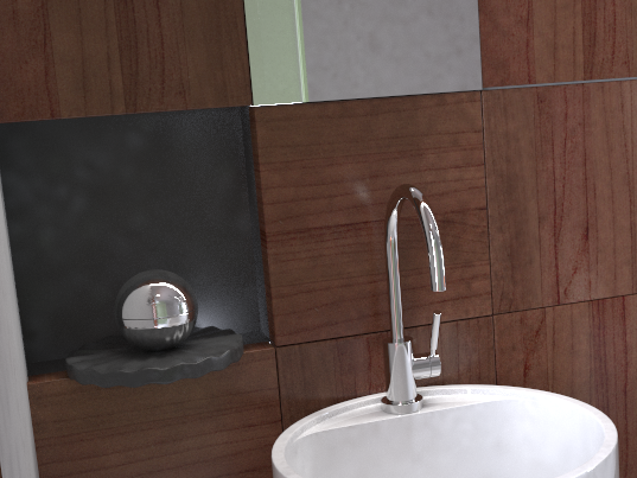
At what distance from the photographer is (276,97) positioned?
1.36 meters

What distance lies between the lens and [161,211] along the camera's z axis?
1.47 m

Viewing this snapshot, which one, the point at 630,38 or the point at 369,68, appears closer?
the point at 369,68

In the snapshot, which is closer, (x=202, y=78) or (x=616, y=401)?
(x=202, y=78)

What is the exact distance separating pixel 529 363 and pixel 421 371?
20cm

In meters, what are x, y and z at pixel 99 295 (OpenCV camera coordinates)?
(-0.30, 0.08, 1.46)

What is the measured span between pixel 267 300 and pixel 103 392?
0.24 metres

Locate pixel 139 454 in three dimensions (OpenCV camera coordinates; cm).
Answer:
(-23, 28, 138)

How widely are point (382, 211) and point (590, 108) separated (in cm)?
34

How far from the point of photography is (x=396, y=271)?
1.38 metres

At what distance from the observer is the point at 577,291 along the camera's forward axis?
151 cm

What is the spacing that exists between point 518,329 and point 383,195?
29 cm

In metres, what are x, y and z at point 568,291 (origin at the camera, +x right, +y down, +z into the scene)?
(0.36, 0.08, 1.51)

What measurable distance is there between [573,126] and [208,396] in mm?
631

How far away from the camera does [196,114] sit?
4.79ft

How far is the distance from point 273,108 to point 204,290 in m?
0.29

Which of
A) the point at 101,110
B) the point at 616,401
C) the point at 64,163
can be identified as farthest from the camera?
the point at 616,401

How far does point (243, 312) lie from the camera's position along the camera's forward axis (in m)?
1.51

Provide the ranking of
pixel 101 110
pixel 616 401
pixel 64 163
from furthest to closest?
1. pixel 616 401
2. pixel 64 163
3. pixel 101 110

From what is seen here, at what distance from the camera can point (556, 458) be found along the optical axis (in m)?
1.37

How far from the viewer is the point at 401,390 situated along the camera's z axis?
139 cm

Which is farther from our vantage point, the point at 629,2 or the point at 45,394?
the point at 629,2

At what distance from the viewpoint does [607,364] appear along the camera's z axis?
5.05 ft
